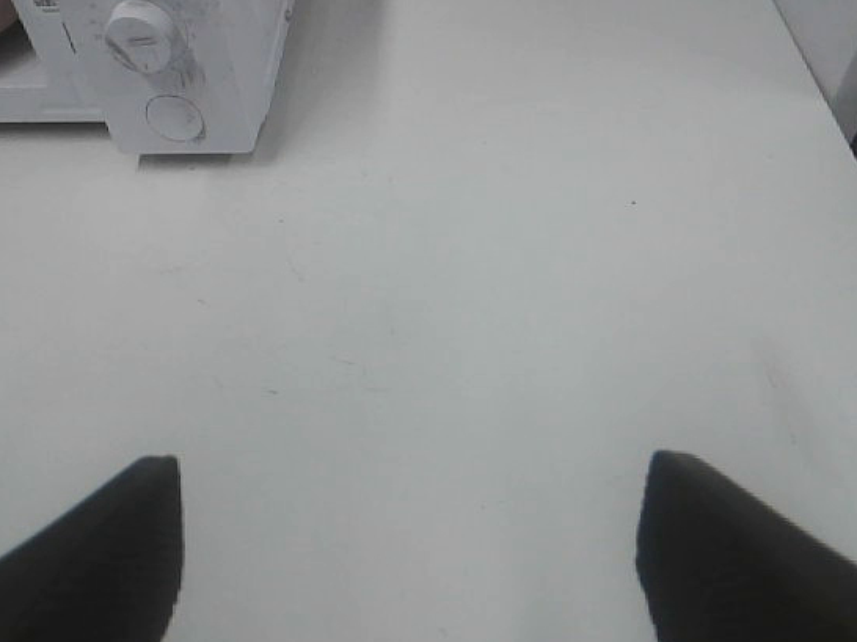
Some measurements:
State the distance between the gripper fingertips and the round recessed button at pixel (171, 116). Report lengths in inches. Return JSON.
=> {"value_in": 17.2}
